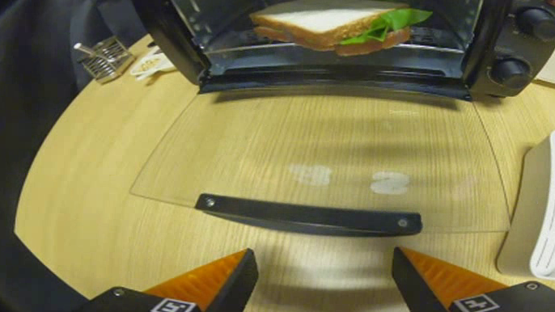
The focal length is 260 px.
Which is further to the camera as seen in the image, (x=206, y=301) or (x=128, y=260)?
(x=128, y=260)

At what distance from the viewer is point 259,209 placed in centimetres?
20.5

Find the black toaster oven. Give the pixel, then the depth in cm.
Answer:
(510, 26), 11.2 cm

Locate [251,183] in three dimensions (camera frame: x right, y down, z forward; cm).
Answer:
(-2.4, 2.8, 23.5)

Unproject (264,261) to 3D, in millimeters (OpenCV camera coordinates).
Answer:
(-12, 90, 185)

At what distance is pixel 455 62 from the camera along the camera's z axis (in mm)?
199

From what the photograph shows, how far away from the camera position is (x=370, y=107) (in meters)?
0.246

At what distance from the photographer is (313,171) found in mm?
225

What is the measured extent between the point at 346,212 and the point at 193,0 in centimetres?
28.3

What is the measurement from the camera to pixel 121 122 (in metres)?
0.374

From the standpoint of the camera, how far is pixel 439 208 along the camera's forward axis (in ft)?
0.561

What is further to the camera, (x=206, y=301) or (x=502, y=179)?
(x=502, y=179)

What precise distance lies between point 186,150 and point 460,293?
0.929ft

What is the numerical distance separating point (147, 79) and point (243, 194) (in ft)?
1.201

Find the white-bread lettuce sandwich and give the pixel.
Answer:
(328, 22)

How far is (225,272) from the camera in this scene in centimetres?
12.4

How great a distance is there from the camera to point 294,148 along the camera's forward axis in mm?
246

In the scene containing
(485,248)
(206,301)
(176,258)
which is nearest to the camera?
(206,301)

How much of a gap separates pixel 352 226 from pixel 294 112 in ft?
0.491
